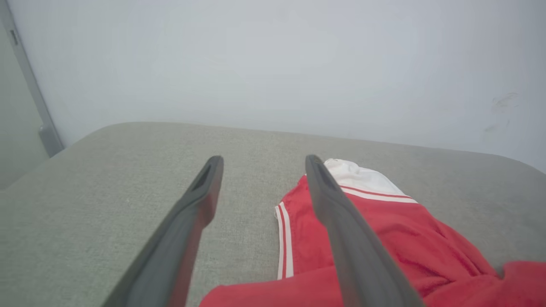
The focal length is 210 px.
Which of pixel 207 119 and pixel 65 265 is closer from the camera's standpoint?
pixel 65 265

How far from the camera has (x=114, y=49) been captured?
551 millimetres

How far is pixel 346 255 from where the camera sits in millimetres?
62

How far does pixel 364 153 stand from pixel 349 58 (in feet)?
0.968

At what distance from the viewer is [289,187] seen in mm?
307

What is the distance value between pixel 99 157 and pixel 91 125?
455mm

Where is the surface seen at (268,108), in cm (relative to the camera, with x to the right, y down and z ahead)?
(-1.0, -11.6, 63.5)

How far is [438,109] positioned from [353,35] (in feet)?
1.211

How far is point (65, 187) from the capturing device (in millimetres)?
273

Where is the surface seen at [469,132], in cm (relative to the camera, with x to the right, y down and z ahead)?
(66.7, -4.9, 67.6)

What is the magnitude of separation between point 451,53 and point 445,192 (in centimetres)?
46.0

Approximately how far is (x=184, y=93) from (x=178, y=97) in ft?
0.080

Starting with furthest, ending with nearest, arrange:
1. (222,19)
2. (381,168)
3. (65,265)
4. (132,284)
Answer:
(222,19) > (381,168) > (65,265) > (132,284)

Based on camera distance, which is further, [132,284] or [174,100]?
[174,100]

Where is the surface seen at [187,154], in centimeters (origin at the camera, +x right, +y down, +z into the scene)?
(-14.6, 1.3, 35.9)

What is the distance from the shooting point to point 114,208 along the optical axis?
249 mm

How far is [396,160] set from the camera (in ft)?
1.346

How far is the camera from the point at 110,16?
511 mm

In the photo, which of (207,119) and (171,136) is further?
(207,119)

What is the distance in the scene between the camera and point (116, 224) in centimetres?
23.1

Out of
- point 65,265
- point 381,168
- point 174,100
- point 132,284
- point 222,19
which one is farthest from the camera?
point 174,100

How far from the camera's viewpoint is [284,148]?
412 mm

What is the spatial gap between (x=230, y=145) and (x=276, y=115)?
0.907 feet
